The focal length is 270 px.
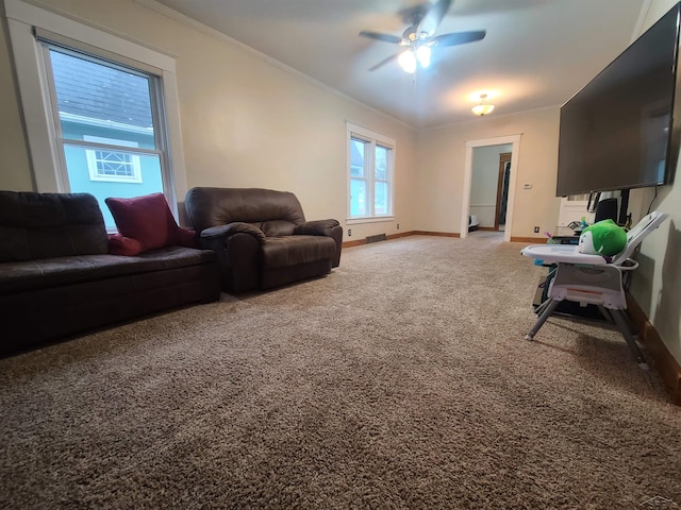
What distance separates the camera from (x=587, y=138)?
79.6 inches

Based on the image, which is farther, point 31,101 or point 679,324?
point 31,101

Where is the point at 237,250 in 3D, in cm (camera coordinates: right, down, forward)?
(-84, -4, 224)

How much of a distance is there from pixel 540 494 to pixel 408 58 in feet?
11.7

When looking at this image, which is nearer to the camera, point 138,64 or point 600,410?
point 600,410

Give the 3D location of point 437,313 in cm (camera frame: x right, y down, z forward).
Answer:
(69, 42, 195)

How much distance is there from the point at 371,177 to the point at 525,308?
13.2 feet

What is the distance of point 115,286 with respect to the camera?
1.71 m

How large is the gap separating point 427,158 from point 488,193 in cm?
285

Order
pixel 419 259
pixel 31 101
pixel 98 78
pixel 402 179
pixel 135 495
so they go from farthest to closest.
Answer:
pixel 402 179 > pixel 419 259 > pixel 98 78 > pixel 31 101 > pixel 135 495

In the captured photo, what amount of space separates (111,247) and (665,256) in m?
3.42

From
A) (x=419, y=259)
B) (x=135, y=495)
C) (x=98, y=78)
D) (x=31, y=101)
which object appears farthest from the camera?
(x=419, y=259)

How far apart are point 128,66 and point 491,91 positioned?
15.8 ft

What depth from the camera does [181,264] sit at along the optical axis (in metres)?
2.01

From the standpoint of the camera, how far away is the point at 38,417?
100 cm

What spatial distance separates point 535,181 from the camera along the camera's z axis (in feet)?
17.6

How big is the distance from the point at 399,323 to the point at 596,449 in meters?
1.04

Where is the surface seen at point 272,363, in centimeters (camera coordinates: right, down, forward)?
(-33, 53, 133)

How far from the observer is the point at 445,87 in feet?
13.8

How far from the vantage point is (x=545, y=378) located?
47.4 inches

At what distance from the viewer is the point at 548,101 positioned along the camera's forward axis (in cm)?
485

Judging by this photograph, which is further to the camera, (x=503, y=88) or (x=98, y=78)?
(x=503, y=88)

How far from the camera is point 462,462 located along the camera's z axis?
2.64ft
